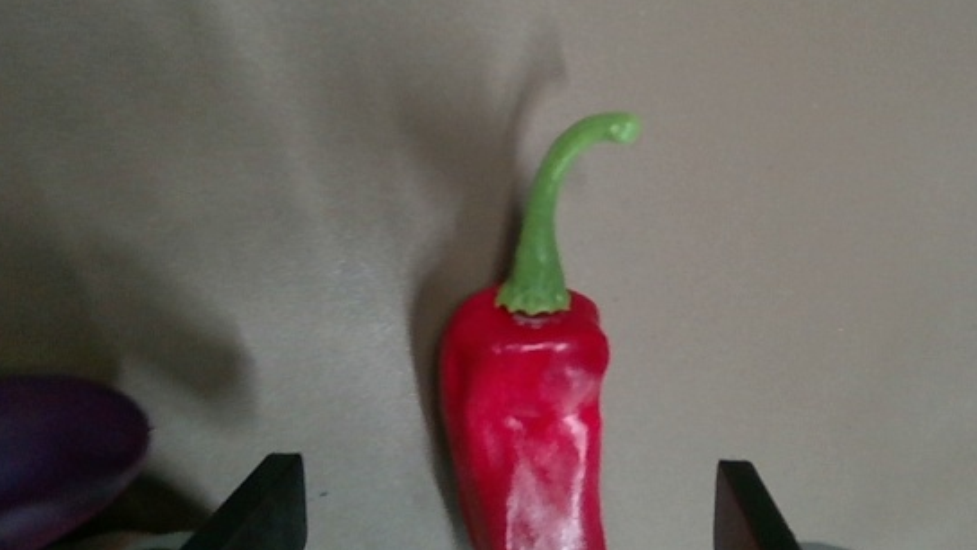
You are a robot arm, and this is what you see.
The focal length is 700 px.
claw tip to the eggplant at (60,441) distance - 92 millimetres.
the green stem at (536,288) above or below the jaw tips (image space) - Above.
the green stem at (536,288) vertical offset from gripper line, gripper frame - 50 millimetres up.
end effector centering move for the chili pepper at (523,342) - 3 millimetres right; 38 millimetres up.
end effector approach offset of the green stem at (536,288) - 7 millimetres.
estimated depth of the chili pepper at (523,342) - 163 millimetres.
